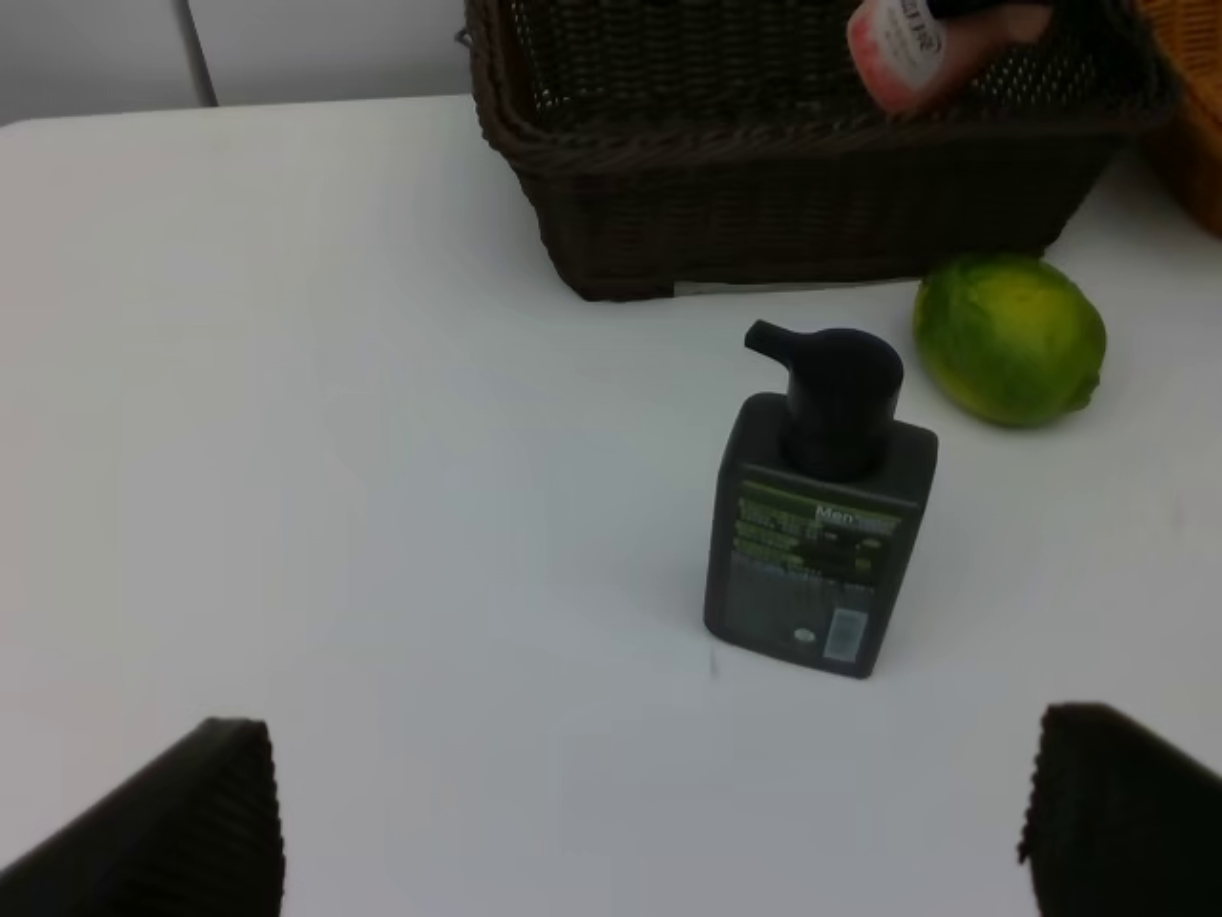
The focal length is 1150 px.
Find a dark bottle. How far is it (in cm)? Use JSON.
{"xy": [821, 516], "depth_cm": 35.3}
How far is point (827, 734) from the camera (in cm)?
39.9
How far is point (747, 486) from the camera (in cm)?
35.3
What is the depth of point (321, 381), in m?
0.504
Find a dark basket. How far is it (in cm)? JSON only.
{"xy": [800, 213], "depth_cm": 50.1}
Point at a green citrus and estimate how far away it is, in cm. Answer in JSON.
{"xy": [1009, 341], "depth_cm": 46.1}
